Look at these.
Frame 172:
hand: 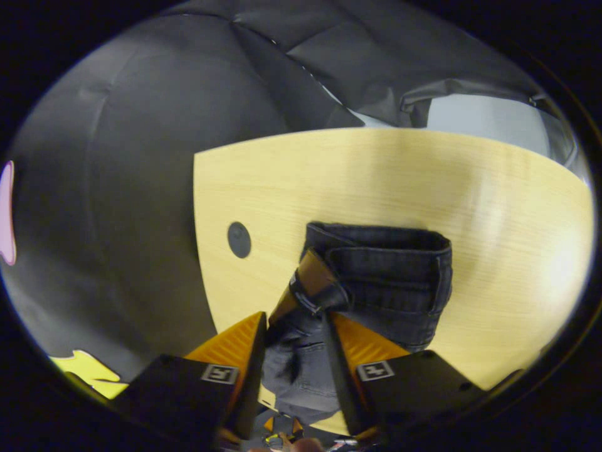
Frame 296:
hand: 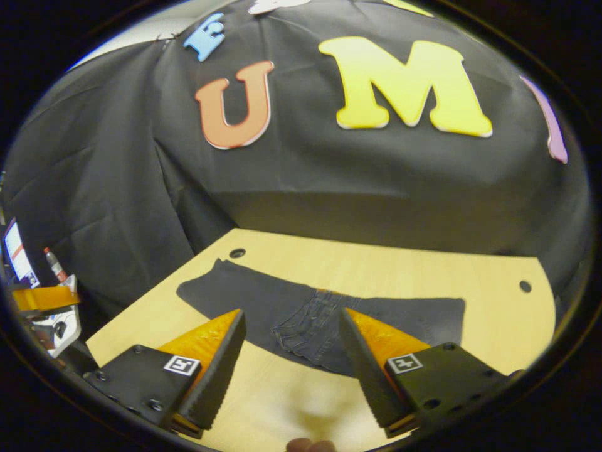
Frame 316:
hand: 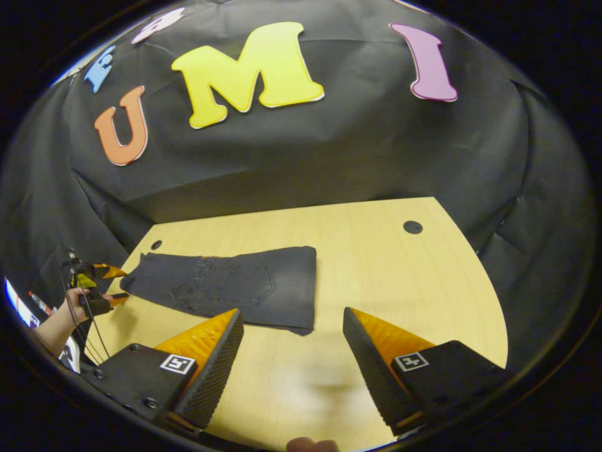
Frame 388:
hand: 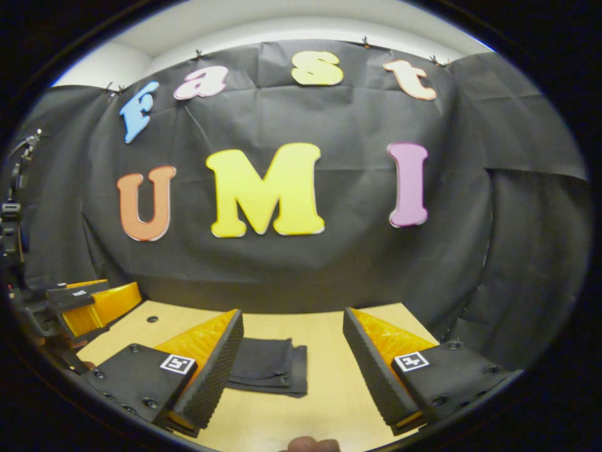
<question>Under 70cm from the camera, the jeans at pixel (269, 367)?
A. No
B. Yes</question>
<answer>B</answer>
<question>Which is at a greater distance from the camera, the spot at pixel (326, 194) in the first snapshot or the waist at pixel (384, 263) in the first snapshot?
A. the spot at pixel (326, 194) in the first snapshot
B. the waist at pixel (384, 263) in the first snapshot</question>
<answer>A</answer>
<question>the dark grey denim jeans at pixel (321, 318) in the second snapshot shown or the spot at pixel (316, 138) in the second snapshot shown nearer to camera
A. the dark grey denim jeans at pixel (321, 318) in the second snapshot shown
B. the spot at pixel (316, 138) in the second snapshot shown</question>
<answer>A</answer>
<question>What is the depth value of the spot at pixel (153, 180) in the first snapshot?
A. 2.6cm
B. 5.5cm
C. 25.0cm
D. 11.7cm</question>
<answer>C</answer>
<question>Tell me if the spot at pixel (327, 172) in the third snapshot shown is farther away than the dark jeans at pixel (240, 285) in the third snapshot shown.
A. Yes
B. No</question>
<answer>A</answer>
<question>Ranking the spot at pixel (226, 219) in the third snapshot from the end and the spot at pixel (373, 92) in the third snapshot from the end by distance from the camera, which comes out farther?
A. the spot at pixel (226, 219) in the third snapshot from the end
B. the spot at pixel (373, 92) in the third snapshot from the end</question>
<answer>A</answer>
